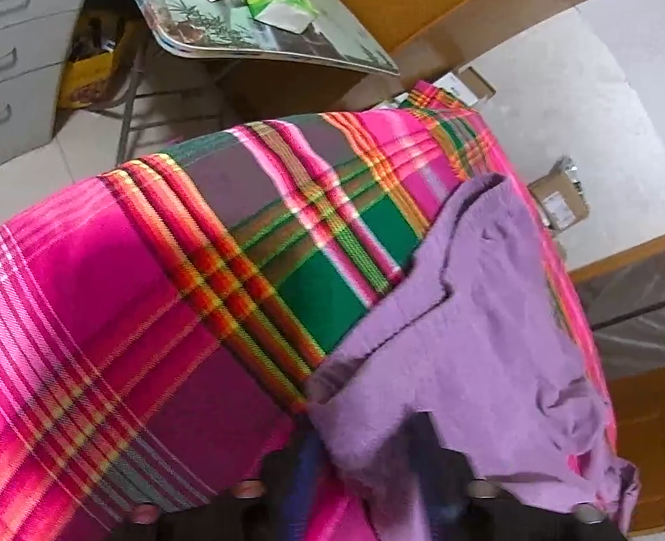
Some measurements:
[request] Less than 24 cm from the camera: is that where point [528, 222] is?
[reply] No
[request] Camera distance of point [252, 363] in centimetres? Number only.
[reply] 12.1
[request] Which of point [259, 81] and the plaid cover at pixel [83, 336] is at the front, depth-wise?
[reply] plaid cover at pixel [83, 336]
